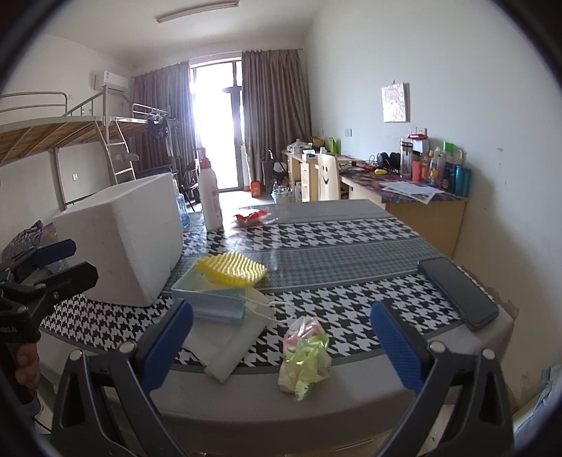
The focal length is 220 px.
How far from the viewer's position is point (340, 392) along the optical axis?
15.5 cm

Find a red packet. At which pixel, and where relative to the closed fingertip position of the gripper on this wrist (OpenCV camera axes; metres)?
(250, 216), offset (-0.073, -0.091, 0.373)

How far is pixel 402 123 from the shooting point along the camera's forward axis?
1181 mm

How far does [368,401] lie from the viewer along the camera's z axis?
0.460ft

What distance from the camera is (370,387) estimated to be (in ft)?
0.502

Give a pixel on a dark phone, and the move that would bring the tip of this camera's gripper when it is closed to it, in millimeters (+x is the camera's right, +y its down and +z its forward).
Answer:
(456, 292), offset (251, 39, 98)

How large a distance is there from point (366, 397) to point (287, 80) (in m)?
4.183

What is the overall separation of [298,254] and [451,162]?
106.6 cm

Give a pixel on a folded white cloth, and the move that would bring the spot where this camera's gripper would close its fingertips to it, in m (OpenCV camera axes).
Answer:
(224,348), offset (-0.061, 0.077, 0.071)

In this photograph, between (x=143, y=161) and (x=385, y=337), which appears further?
(x=143, y=161)

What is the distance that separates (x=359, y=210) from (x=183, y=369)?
0.560 m

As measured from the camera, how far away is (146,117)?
221.5 cm

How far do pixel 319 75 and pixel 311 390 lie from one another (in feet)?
11.570

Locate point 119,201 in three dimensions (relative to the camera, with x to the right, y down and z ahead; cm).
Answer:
(-19.3, -4.5, 20.0)

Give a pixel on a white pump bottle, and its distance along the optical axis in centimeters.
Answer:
(209, 197), 46.4 centimeters

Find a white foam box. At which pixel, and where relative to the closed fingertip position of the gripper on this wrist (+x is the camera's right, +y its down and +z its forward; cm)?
(130, 238), offset (-19.1, -3.8, 9.3)

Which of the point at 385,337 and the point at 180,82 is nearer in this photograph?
the point at 385,337

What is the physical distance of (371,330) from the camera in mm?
217

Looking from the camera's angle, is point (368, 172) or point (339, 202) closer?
point (339, 202)

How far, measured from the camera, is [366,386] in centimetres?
15.5

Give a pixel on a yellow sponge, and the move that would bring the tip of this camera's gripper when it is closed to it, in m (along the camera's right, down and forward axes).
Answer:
(232, 268), offset (-0.062, -0.001, 0.128)

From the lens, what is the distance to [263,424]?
131 millimetres

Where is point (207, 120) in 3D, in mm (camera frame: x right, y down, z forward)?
(-1359, -2186, 3366)
